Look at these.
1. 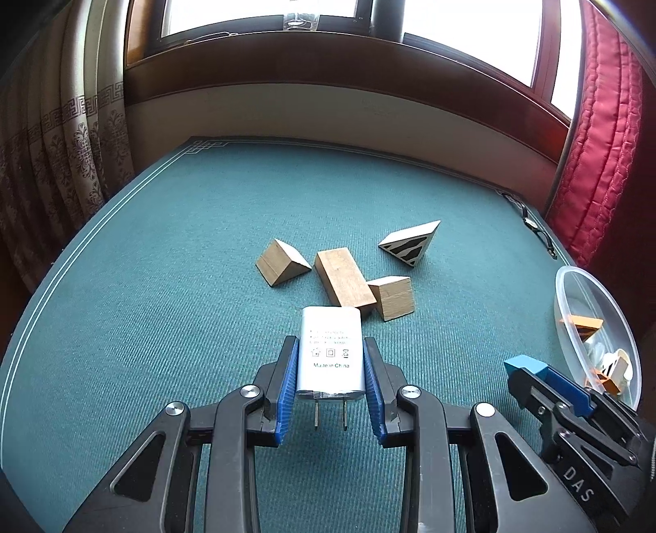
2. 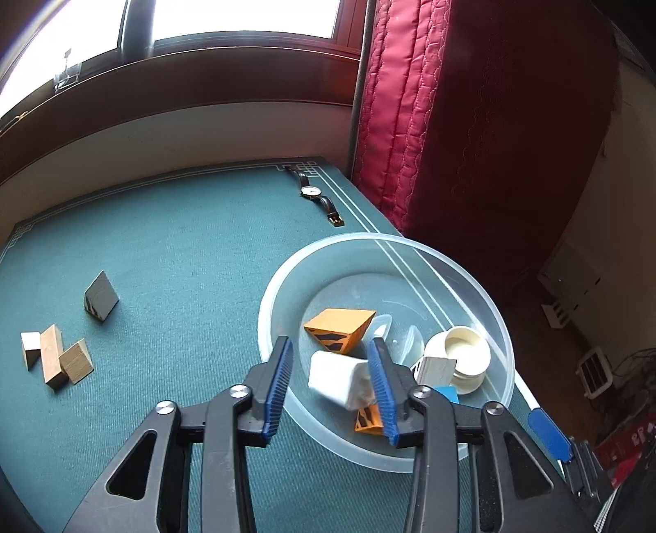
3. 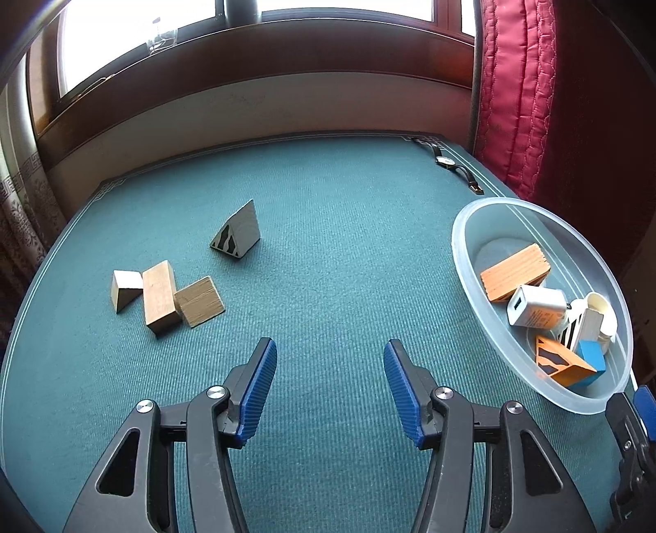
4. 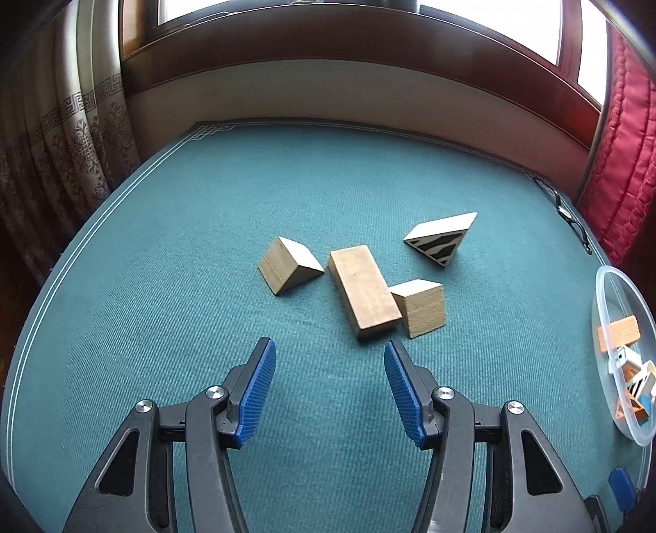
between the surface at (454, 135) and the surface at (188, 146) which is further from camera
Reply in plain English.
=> The surface at (454, 135) is the more distant one.
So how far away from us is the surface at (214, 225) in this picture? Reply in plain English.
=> It's about 204mm away.
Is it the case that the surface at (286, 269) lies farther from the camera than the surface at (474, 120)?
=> No.
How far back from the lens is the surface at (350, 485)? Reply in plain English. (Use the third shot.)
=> I'd say 97mm.
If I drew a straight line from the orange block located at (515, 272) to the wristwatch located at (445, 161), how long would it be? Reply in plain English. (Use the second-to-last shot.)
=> Straight line: 241mm.
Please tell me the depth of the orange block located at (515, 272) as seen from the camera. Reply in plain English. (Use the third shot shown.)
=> It's roughly 159mm from the lens.
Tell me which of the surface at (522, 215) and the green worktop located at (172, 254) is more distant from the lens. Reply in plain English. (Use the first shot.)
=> The surface at (522, 215) lies farther out.
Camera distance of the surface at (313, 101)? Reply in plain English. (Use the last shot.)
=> Somewhere near 368mm.
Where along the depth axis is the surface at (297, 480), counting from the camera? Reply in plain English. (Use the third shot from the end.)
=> Depth: 125mm.
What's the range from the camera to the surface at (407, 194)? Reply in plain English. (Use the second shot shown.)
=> The surface at (407, 194) sits about 335mm away.
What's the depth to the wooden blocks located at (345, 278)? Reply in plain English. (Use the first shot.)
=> About 189mm.
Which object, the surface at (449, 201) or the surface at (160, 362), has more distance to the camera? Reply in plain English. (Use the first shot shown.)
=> The surface at (449, 201) is further.
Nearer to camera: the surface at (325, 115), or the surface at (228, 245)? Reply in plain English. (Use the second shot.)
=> The surface at (228, 245), I think.
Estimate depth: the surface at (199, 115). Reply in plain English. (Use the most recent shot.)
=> Its depth is about 389mm.
